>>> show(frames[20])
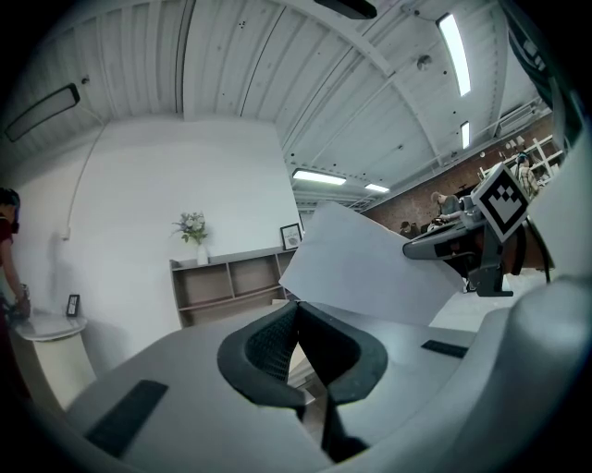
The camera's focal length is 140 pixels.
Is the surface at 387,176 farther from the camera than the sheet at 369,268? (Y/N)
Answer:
Y
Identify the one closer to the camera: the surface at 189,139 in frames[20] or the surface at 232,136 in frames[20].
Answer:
The surface at 189,139 in frames[20]
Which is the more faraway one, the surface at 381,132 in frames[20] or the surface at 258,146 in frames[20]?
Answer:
The surface at 381,132 in frames[20]
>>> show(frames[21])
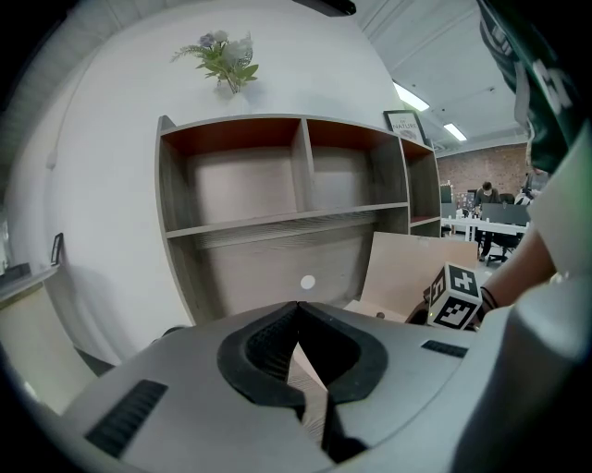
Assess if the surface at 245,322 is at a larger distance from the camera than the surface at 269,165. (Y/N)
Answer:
N
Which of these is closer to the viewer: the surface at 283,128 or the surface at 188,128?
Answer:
The surface at 188,128
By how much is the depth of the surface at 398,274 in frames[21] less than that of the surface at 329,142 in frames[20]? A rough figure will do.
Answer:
1.8m
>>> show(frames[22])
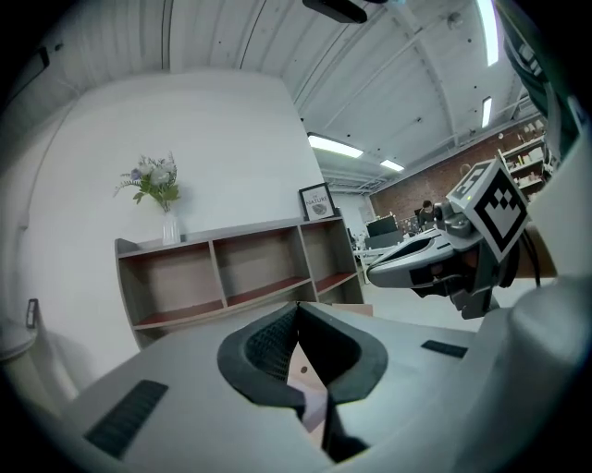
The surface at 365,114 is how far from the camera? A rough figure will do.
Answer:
Approximately 1.9m
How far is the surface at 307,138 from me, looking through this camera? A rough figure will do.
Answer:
Approximately 0.9m
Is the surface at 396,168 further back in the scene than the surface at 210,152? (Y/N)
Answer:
Y
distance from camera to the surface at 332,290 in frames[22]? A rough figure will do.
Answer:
Approximately 0.7m
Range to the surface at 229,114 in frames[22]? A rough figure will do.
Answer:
Approximately 0.7m
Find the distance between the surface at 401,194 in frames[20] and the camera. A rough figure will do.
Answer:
Approximately 4.9m
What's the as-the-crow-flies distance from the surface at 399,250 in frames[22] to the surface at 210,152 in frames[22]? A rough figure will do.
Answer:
Approximately 0.8m
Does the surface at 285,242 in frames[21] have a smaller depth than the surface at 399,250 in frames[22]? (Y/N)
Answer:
N
